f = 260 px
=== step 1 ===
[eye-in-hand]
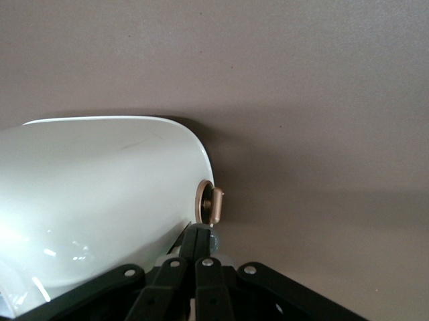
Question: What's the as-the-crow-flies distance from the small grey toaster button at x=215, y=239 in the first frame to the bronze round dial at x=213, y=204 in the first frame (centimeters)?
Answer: 5.2 cm

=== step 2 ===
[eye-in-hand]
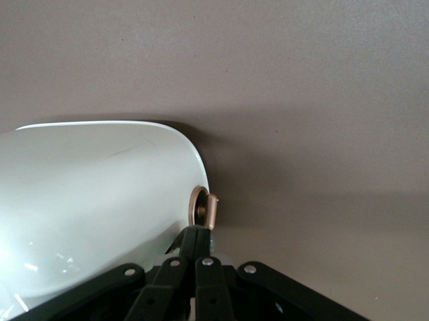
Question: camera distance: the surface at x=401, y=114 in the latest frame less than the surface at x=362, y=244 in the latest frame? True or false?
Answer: True

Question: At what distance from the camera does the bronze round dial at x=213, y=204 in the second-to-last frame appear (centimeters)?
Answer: 20.4 cm

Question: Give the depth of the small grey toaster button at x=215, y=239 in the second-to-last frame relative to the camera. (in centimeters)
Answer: 15.4 cm

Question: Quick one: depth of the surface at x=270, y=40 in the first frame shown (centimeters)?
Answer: 19.4 cm

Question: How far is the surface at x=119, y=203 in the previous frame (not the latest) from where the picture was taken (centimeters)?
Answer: 12.6 cm

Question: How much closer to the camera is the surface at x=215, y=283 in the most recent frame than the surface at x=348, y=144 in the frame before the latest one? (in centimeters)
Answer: 10.8 cm

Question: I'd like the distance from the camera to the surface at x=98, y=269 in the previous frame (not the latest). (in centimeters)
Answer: 10.8 cm

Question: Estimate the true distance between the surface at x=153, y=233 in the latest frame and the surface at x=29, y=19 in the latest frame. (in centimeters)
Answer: 23.7 cm

